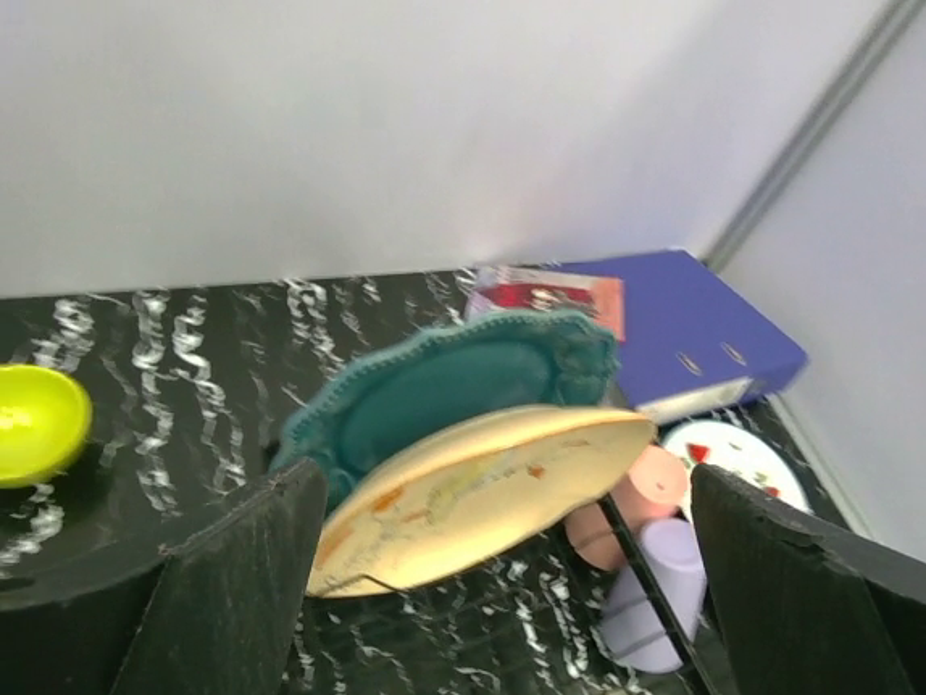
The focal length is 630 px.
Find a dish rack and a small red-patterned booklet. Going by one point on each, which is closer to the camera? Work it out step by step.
Dish rack: pixel (478, 670), depth ≈ 57.4 cm
Small red-patterned booklet: pixel (504, 286), depth ≈ 84.1 cm
Compare the depths: 57.4 < 84.1
Answer: dish rack
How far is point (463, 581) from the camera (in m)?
0.62
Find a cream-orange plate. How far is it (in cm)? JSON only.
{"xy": [492, 479], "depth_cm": 34.9}
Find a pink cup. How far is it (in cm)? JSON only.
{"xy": [647, 495], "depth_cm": 55.0}
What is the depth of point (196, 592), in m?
0.09
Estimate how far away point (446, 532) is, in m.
0.39
